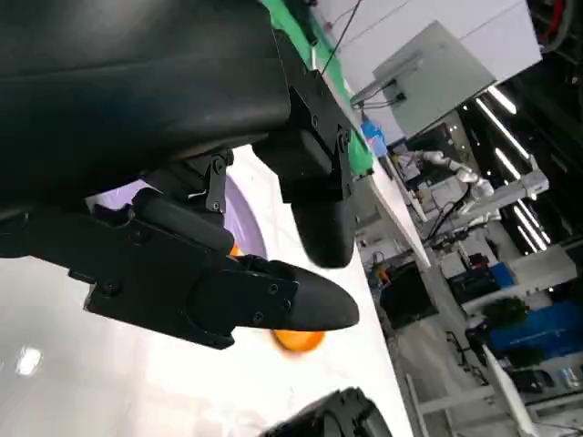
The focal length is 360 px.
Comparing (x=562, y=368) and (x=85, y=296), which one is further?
(x=562, y=368)

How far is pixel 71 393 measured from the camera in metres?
0.19

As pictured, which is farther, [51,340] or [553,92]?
[553,92]

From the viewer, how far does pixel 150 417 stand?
225 mm

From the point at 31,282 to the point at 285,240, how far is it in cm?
35.2

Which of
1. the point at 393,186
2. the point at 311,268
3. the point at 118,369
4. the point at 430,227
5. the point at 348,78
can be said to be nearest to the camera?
the point at 118,369

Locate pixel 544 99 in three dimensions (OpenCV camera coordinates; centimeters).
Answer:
(316.1, -154.1, 452.2)

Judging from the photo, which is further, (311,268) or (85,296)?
(311,268)

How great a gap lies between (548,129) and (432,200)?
7.300 ft

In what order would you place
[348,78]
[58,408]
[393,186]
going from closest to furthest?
[58,408] < [393,186] < [348,78]

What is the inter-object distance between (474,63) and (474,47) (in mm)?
1105

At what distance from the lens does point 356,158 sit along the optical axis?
1035mm

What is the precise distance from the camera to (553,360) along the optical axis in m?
4.44

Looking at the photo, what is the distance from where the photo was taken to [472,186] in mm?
2299

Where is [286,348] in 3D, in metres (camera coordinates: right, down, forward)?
(-0.011, 0.141, 0.393)

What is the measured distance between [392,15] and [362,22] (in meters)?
0.17

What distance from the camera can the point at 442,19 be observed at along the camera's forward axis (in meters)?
2.07

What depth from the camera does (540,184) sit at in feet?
7.25

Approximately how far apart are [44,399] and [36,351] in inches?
0.97

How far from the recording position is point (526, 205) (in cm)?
494.9

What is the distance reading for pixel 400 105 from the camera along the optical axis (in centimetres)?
148.1

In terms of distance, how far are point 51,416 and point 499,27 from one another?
267.8cm

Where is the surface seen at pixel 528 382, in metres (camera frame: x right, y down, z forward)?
(2.748, 1.938, 4.191)
